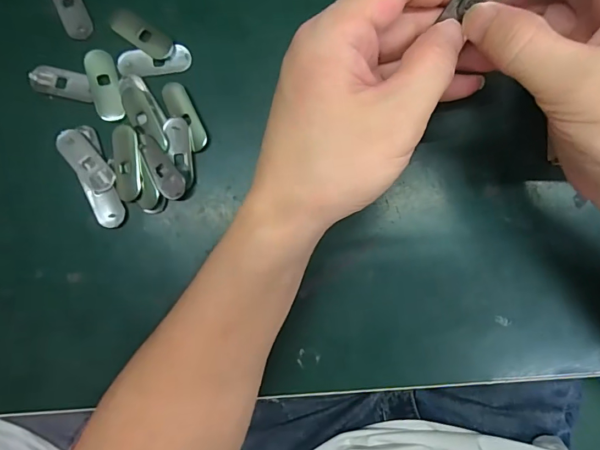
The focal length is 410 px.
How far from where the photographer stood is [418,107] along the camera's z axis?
0.160 m

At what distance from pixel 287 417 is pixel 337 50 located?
0.392m

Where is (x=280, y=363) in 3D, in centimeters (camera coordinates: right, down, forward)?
(-1.1, 9.1, 27.2)

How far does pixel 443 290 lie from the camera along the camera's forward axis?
0.265 metres

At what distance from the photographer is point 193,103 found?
290mm

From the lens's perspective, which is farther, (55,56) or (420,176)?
(55,56)

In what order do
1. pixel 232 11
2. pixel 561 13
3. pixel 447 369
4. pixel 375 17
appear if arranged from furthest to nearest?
pixel 232 11 → pixel 447 369 → pixel 561 13 → pixel 375 17

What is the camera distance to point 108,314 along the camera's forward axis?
0.968 ft

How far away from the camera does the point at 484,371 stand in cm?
25.2

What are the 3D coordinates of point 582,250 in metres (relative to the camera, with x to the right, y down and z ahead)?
(0.190, 0.017, 0.256)

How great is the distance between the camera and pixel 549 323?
0.258 m

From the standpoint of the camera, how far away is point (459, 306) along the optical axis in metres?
0.262

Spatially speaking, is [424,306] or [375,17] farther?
[424,306]

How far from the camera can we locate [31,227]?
304 millimetres

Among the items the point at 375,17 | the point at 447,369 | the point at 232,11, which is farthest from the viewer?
the point at 232,11

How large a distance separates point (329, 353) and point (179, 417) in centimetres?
10.3

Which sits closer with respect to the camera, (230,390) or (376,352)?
(230,390)

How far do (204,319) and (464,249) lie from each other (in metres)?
0.170

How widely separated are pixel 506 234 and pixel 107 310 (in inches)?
10.83

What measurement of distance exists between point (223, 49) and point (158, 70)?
1.83 inches

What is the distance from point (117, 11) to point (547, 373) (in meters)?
0.379

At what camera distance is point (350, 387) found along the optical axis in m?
0.268

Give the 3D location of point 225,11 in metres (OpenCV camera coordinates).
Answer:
(-0.051, -0.150, 0.294)
